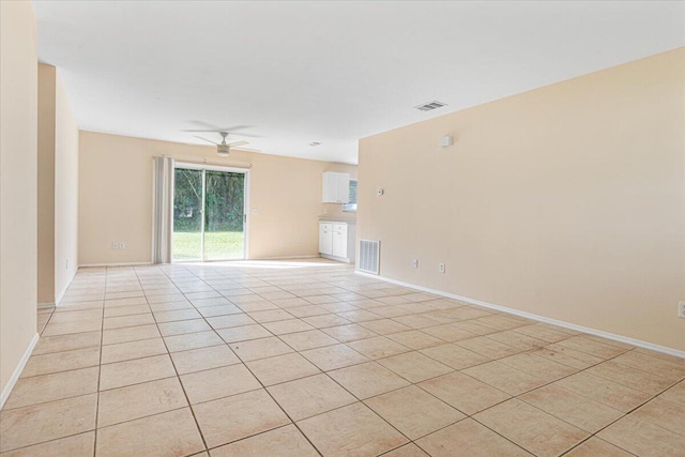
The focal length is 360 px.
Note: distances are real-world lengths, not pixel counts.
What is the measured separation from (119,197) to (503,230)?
6.45 metres

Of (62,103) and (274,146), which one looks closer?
(62,103)

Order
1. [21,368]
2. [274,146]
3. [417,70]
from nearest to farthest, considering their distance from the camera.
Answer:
[21,368] → [417,70] → [274,146]

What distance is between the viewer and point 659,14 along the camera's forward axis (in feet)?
7.72

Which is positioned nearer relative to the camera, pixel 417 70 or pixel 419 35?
pixel 419 35

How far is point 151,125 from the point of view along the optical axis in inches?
226

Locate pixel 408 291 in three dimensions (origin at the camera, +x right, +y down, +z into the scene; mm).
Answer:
(903, 867, 4938)

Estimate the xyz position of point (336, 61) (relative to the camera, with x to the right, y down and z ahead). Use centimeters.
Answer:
(-5, -149, 321)

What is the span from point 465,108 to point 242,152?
494cm

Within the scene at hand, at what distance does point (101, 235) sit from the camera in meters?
6.44

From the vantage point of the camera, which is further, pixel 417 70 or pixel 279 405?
pixel 417 70

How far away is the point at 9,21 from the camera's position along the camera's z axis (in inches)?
76.7

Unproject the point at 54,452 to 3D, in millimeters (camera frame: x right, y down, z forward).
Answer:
(-1192, 924, 1486)

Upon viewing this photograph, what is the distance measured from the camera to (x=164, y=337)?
2869 mm

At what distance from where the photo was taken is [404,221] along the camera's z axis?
5348 millimetres

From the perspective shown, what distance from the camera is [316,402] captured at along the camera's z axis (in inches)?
76.2

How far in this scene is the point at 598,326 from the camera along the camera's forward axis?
3.21 meters

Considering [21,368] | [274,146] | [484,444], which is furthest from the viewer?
[274,146]

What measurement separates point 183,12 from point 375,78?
5.86 feet

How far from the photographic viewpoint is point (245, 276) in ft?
18.9

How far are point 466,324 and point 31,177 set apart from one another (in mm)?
3681

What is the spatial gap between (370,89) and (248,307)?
2680 mm

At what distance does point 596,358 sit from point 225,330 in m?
2.94
